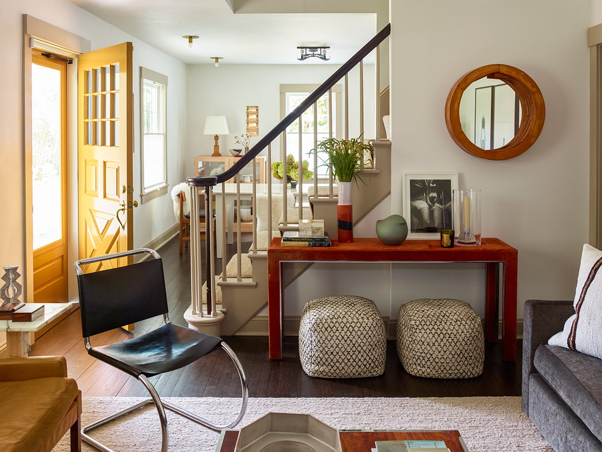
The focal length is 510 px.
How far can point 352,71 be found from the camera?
7.81 m

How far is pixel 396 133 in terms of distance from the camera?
3.28 meters

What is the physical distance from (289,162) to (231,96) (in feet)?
7.94

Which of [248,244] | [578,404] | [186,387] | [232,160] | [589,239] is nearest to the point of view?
[578,404]

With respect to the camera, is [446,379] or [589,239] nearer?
[446,379]

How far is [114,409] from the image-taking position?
2.45 metres

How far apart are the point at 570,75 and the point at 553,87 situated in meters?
0.13

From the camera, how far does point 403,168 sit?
330 centimetres

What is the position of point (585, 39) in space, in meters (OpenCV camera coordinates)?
(1.77, -1.16, 3.17)

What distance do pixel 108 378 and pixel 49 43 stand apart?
231cm

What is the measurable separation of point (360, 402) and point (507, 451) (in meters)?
0.71

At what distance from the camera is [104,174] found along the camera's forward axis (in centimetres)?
378

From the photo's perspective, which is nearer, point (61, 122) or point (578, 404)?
point (578, 404)

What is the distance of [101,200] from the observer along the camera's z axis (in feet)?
12.7

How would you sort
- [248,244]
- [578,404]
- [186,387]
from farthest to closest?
[248,244]
[186,387]
[578,404]

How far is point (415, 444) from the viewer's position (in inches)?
57.7

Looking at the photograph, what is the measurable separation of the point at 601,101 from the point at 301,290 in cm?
222

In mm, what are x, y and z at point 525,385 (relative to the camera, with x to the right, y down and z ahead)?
(1013, 717, 2295)

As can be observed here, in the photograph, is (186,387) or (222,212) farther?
(222,212)

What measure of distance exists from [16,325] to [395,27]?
2663 mm

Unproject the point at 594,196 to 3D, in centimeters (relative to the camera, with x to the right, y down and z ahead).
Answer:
(186, -19, 323)

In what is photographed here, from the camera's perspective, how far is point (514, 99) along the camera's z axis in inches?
127

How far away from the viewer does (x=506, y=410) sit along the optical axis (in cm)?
241
